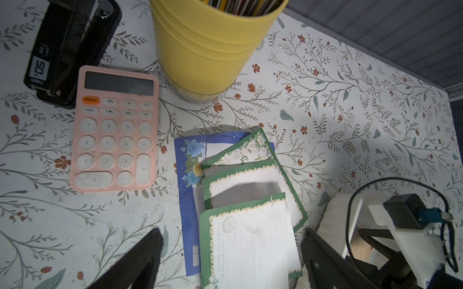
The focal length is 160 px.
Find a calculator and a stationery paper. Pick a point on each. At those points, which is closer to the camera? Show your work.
Calculator: at (114, 151), depth ≈ 19.2 cm
Stationery paper: at (243, 230), depth ≈ 21.4 cm
Comparison: 19.2 < 21.4
Closer: calculator
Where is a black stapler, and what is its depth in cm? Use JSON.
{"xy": [68, 47], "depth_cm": 17.1}
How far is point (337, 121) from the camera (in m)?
0.343
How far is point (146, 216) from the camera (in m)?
0.202
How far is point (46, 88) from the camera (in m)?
0.162
